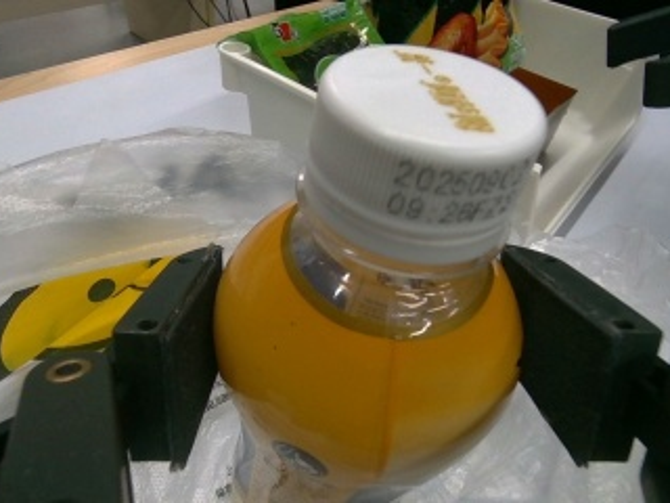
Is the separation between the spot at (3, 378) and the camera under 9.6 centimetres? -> No.
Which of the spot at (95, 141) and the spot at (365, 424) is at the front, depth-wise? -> The spot at (365, 424).
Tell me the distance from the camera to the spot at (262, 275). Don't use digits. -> Seven centimetres.
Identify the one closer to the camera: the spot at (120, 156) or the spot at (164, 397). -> The spot at (164, 397).
